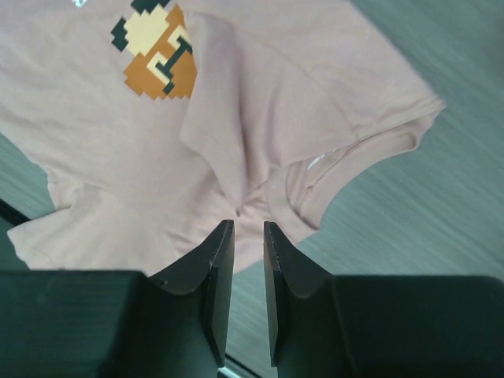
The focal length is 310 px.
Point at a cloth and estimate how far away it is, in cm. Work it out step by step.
Position in the image: (172, 118)
Endpoints: (7, 137), (421, 137)
Size in pixels = 421 - 7 = 414 px
Real size ≈ 45.2 cm
Distance = focal length · real size / size in pixels = 310 · 45.2 / 414 = 33.8 cm
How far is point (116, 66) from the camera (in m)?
0.322
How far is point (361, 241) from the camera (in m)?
0.351
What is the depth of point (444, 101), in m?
0.313
